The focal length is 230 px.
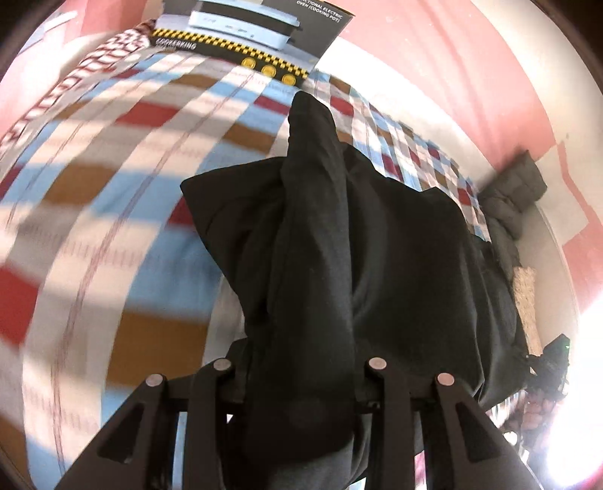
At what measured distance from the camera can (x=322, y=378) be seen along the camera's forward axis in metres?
0.076

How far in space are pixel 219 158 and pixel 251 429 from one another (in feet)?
0.920

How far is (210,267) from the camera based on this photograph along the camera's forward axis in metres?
0.199

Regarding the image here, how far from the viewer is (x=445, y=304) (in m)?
0.147

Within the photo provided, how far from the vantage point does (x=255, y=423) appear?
63 mm

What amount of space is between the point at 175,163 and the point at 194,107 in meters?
0.140

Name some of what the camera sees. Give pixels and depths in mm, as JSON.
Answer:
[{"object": "black garment", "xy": [377, 264], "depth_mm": 151}, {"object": "checked bedspread", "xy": [132, 210], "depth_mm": 177}]

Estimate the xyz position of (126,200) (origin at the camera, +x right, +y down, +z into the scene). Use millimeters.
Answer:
(-168, -57, 178)

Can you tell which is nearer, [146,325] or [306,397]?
[306,397]

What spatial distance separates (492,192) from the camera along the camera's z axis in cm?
80.3

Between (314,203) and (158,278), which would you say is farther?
(158,278)

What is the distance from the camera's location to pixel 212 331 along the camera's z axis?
17.4 centimetres

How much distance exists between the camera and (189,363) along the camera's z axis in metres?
0.152

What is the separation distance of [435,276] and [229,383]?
15.8 cm

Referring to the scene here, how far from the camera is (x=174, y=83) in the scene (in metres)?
0.278

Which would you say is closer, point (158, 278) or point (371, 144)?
point (158, 278)

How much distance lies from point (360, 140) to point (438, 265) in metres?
0.435

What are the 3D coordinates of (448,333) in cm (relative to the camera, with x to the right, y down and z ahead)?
(11.0, 5.5, 13.8)
